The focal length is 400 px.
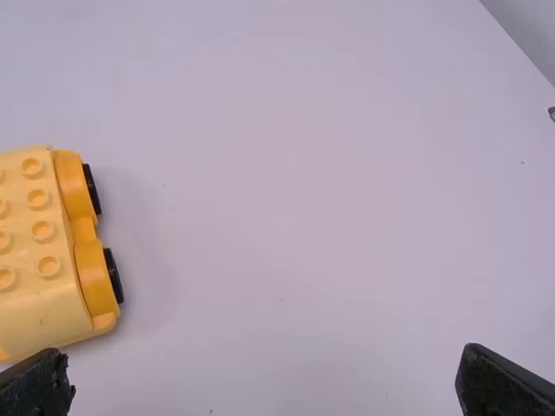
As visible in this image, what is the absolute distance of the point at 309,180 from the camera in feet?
0.818

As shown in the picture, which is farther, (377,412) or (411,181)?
(411,181)

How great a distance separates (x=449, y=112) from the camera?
0.311 meters

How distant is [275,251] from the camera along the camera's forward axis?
22.1 cm

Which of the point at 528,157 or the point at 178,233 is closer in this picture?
the point at 178,233

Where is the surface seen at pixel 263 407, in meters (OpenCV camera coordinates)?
(-0.006, 0.092, 0.182)

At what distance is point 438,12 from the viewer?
374mm

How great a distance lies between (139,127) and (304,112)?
4.28 inches

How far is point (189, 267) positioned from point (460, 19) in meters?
0.339

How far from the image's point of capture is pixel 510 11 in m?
0.402

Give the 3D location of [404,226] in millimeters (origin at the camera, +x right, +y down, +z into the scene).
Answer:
(78, 12, 250)

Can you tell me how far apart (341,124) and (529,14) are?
25.3 centimetres

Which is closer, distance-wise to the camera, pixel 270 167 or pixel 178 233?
pixel 178 233

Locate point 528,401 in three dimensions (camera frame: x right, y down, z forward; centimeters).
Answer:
(4.4, 3.4, 7.1)

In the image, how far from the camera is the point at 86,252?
16.4 centimetres

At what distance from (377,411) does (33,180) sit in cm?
19.0

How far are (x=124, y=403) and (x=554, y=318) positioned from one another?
24.6 cm

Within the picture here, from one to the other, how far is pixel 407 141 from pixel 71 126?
21.7 cm

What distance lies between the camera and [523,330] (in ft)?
0.769

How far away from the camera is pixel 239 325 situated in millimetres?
197

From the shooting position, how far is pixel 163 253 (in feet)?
0.675

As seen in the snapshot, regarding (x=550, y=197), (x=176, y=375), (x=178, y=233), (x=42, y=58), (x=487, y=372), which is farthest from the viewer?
(x=550, y=197)

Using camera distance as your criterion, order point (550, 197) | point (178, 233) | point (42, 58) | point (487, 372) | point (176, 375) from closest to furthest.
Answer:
point (487, 372) → point (176, 375) → point (178, 233) → point (42, 58) → point (550, 197)
